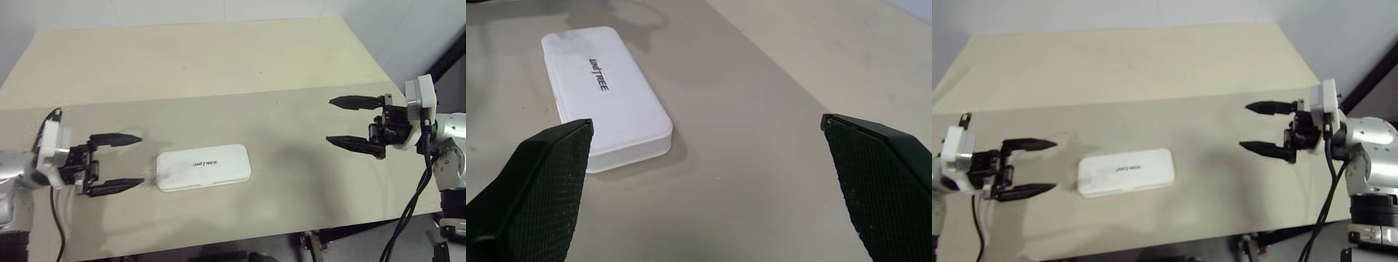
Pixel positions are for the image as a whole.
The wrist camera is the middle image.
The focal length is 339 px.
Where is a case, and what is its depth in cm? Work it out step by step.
Location: (605, 96)
Endpoints: (560, 117), (643, 75)
Size in pixels = √((643 − 560)² + (117 − 75)²) = 93 px
True size ≈ 8.5 cm
Distance = focal length × true size ÷ size in pixels = 339 × 8.5 ÷ 93 = 31.0 cm
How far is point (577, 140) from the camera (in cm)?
9.0
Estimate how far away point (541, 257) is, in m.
0.066
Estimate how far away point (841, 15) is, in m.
0.584
